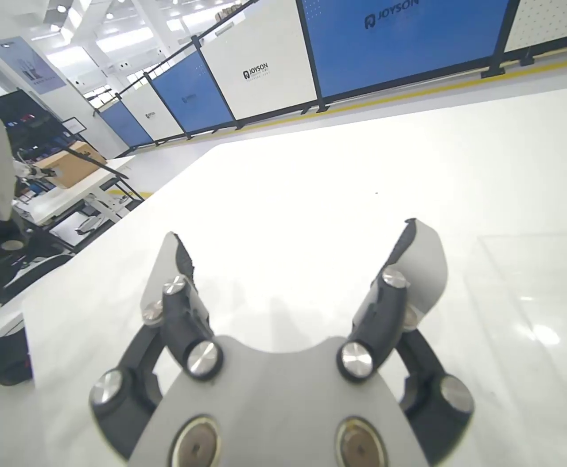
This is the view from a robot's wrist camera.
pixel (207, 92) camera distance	2755 mm.
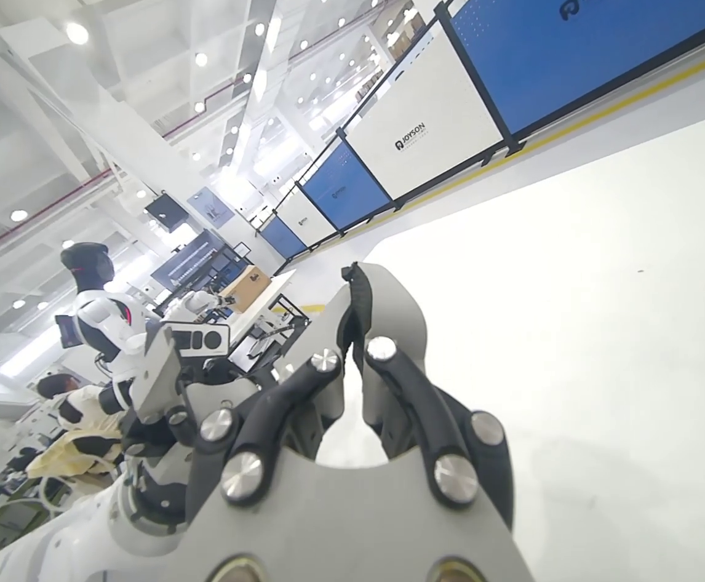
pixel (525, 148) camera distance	2042 mm.
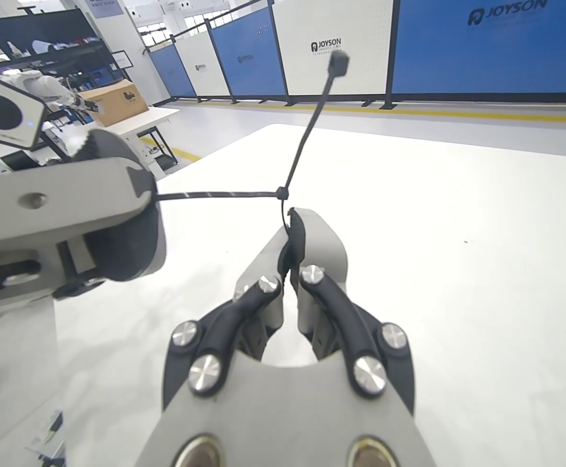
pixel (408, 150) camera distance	354 mm.
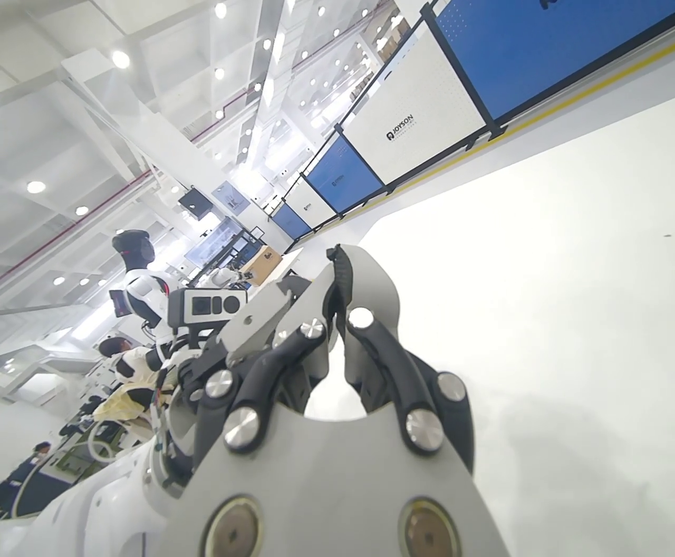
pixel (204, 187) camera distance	3989 mm.
